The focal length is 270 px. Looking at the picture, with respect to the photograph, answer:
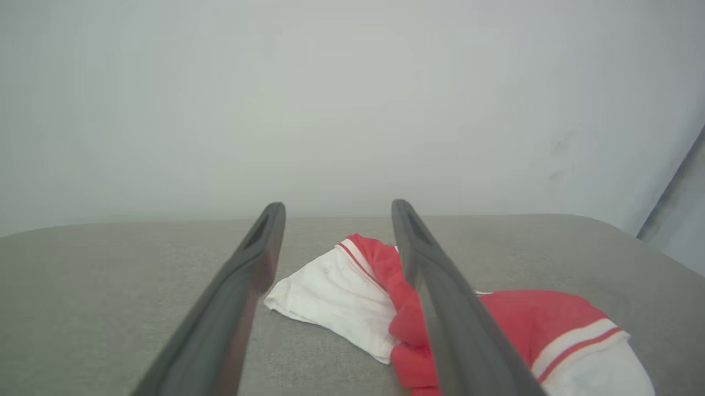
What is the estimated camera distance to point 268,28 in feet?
1.547

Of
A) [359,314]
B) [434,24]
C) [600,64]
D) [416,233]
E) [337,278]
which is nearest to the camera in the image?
[416,233]

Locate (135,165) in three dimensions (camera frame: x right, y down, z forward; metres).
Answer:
(-0.422, -0.048, 0.520)

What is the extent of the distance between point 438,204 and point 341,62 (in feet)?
1.362

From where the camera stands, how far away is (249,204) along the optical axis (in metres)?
0.597

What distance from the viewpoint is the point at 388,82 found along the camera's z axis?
549 millimetres

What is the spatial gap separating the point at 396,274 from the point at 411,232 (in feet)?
0.653

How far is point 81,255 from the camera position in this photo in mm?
320

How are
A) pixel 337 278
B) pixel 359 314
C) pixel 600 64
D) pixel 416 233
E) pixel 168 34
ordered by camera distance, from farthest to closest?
pixel 600 64, pixel 168 34, pixel 337 278, pixel 359 314, pixel 416 233

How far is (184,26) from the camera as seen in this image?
1.460 ft

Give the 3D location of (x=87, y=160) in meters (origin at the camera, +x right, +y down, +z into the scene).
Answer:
(-0.504, -0.057, 0.499)

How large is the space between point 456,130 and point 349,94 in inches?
10.44

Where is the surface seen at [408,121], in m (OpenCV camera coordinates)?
(0.127, -0.149, 0.590)

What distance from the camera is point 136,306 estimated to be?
25.7 cm

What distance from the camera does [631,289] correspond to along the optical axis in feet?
1.131

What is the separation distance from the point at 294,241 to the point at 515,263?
0.312m

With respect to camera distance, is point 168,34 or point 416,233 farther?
point 168,34

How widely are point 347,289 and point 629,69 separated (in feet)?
2.953

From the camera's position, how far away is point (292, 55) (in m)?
0.496

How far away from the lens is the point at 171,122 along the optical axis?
19.72 inches

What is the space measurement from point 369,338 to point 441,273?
0.208 m

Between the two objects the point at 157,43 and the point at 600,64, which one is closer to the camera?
the point at 157,43

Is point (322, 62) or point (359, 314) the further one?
point (322, 62)
